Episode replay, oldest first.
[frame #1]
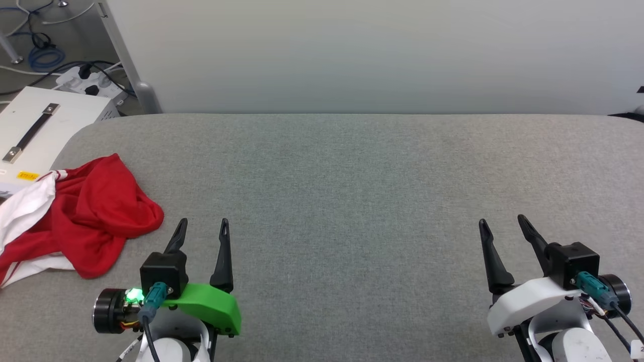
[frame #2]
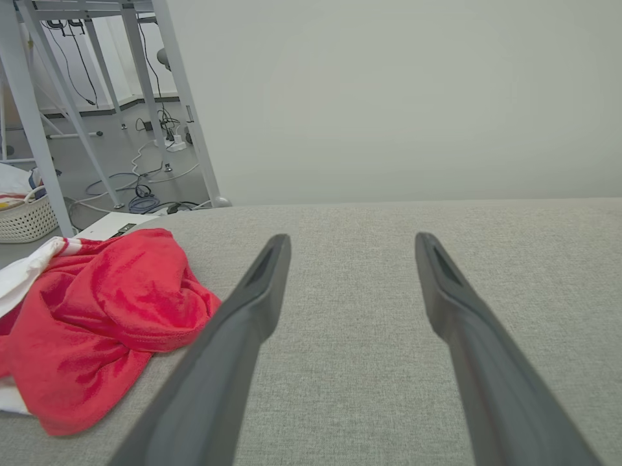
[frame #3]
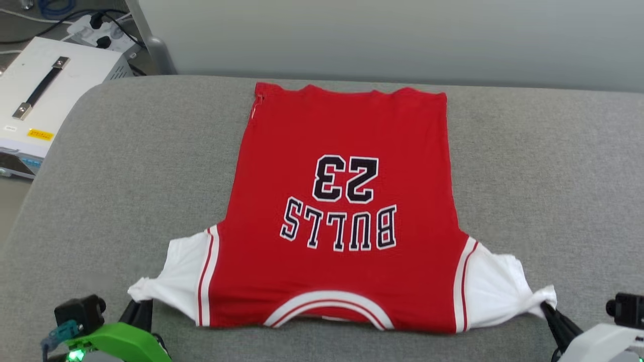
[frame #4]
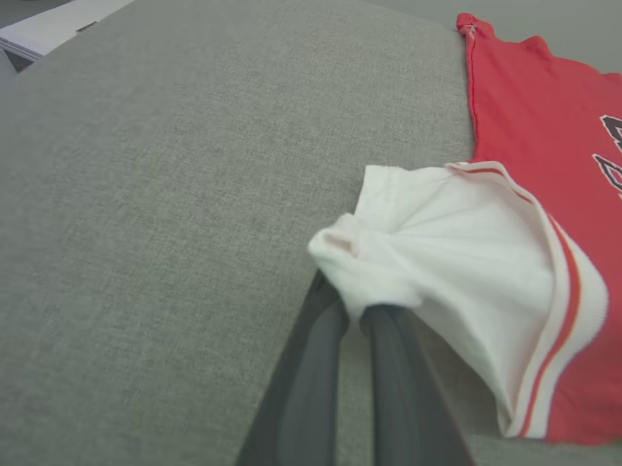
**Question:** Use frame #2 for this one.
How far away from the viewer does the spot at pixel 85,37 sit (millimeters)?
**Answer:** 2180

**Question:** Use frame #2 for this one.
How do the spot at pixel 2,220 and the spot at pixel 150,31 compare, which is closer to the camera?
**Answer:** spot at pixel 2,220

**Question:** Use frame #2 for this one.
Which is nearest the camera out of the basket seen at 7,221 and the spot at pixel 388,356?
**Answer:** spot at pixel 388,356

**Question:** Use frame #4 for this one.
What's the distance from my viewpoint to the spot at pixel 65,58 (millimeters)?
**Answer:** 228

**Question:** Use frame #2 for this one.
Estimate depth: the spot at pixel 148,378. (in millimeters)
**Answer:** 258

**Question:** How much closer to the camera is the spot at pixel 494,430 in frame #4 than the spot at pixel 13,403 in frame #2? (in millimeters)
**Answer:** 116

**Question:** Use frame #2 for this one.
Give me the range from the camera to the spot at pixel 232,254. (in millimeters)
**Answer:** 378

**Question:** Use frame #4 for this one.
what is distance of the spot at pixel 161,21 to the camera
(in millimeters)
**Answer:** 262

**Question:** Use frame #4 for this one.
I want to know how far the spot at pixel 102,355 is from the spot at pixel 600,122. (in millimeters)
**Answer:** 373

